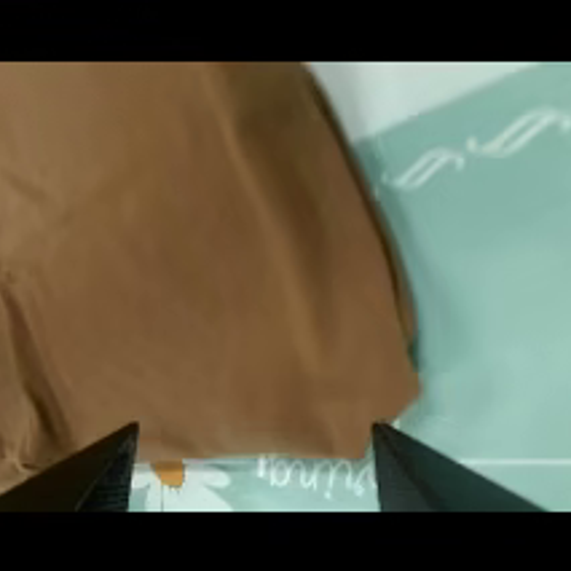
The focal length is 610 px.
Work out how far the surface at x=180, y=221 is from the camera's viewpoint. roughly 306 millimetres
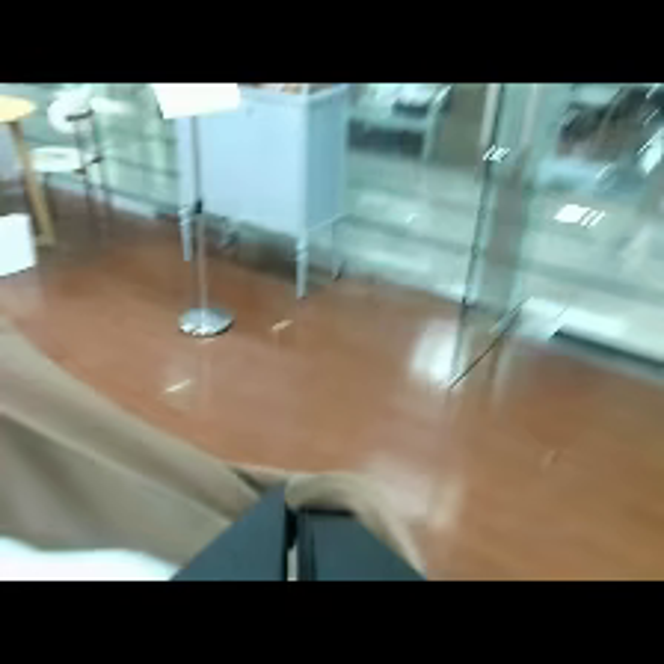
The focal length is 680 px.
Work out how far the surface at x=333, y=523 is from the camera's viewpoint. roughly 163 millimetres
